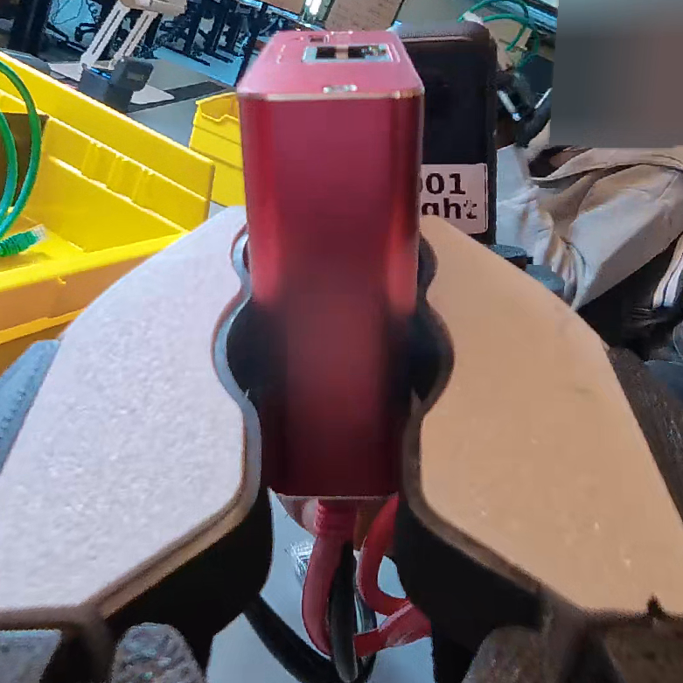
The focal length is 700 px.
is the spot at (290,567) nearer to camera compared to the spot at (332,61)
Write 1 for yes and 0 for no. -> 0
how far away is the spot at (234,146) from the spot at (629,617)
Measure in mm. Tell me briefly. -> Taking depth into account, the spot at (629,617) and the spot at (234,146) are 760 millimeters apart.
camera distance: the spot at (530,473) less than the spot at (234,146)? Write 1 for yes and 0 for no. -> 1
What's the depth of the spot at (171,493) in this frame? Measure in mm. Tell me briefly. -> The spot at (171,493) has a depth from the camera of 75 millimeters.
